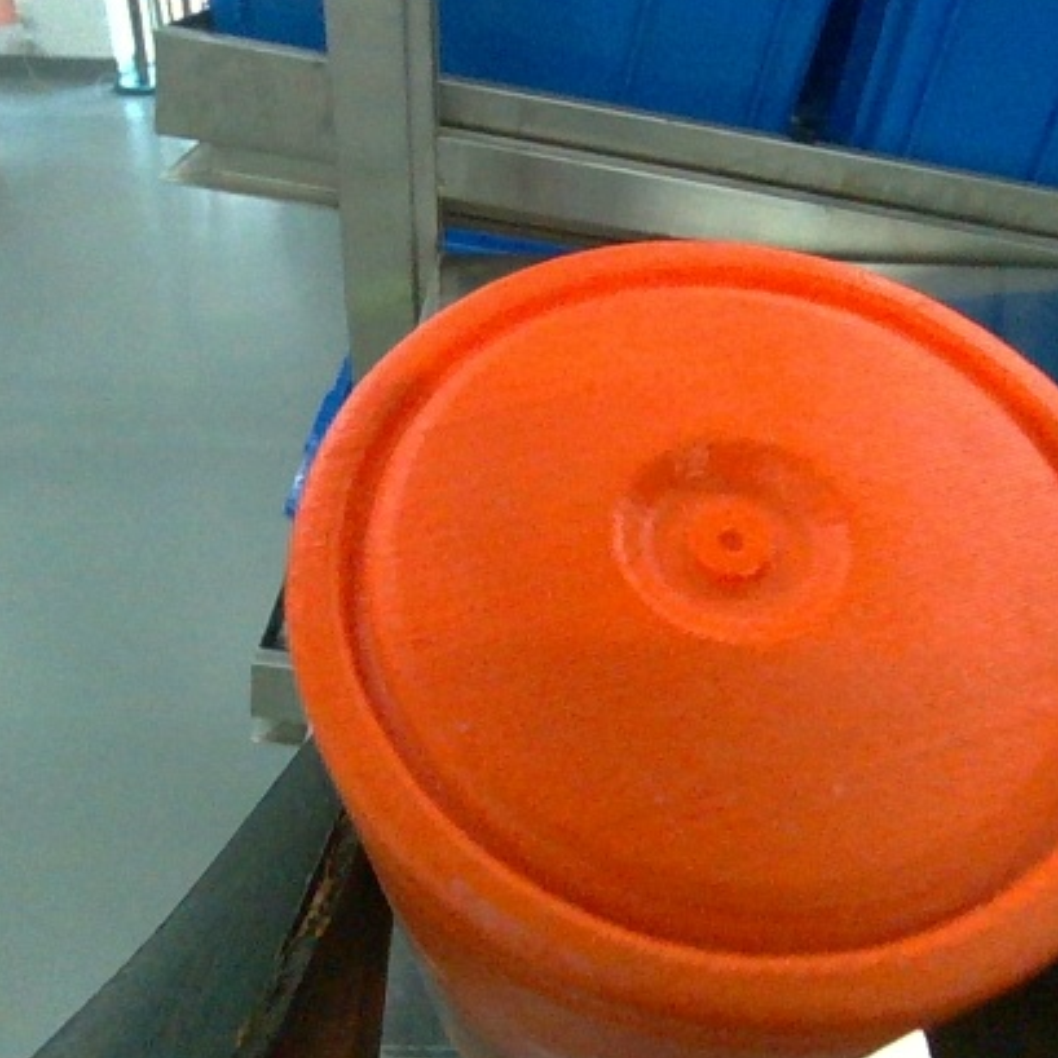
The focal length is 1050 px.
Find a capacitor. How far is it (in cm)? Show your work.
Pixel: (735, 663)
Edge pixels: (562, 259), (919, 1029)
Size in the image = √((919 − 562)² + (1029 − 259)²) = 849 px
Actual size ≈ 5.1 cm
Distance from the camera = focal length × actual size ÷ size in the image = 1050 × 5.1 ÷ 849 = 6.3 cm
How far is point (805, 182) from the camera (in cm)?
73.5
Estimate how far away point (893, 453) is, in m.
0.064
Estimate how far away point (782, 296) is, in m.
0.068
